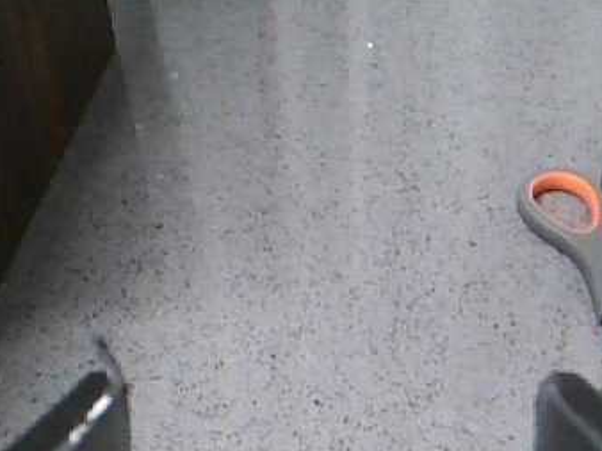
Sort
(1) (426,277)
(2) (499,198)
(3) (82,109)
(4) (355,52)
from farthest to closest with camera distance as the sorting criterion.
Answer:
(4) (355,52) → (3) (82,109) → (2) (499,198) → (1) (426,277)

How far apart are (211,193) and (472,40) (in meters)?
0.20

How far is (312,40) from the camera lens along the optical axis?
20.80 inches

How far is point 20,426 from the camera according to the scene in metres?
0.34

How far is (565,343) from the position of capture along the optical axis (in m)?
0.35

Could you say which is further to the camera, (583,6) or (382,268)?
(583,6)

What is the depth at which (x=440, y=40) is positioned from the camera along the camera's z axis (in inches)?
20.52

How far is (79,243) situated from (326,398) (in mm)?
143

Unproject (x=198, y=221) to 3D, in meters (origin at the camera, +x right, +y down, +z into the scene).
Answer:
(-0.048, -0.002, 0.413)

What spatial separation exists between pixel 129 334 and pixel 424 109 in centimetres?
20.4

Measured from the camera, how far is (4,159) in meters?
0.38

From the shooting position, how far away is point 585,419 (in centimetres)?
9.8

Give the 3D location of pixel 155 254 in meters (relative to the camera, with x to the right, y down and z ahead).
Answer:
(-0.065, 0.013, 0.398)

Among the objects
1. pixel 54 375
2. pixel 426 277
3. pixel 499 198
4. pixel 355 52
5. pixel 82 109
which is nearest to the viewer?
pixel 54 375

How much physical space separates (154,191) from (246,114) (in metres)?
0.07

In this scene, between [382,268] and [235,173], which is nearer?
[382,268]

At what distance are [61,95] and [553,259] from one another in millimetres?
254

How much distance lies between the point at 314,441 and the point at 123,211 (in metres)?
0.16

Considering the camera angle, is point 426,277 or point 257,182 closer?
point 426,277

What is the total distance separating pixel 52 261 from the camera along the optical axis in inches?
15.63

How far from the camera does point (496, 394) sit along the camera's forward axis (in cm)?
33.3

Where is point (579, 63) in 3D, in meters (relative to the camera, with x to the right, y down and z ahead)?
(0.161, -0.093, 0.494)

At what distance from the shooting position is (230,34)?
0.54m
